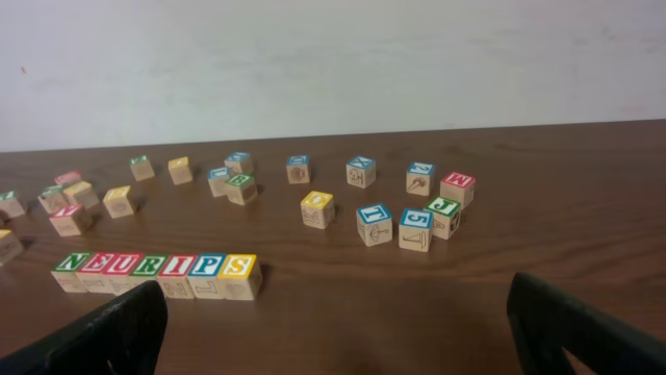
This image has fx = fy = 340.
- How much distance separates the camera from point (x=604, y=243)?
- About 329 mm
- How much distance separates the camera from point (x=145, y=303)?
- About 84 mm
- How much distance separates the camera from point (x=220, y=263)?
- About 321 mm
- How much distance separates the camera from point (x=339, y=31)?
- About 541 mm
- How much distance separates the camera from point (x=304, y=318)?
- About 294 mm
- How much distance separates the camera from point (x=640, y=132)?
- About 517 mm
